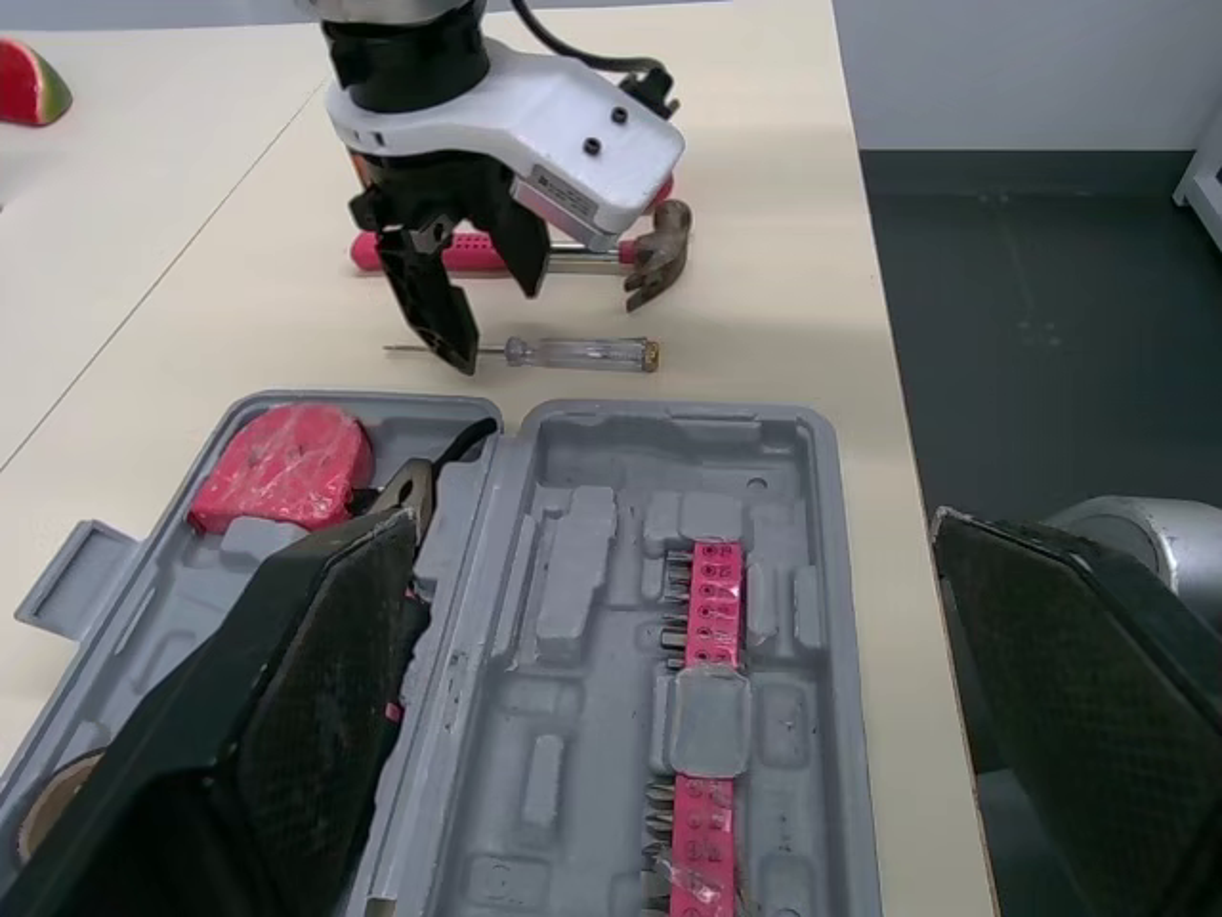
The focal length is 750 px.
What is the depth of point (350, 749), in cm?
7.5
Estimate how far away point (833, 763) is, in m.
0.208
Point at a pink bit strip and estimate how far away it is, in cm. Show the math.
Pixel: (715, 608)
Edge pixels: (690, 603), (740, 606)
Span in the image = sqrt((740 - 690)**2 + (606 - 603)**2) = 50 px
Physical span ~ 1.5 cm
Depth = focal length * physical span / span in the image = 750 * 1.5 / 50 = 22.5 cm
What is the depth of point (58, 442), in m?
0.330
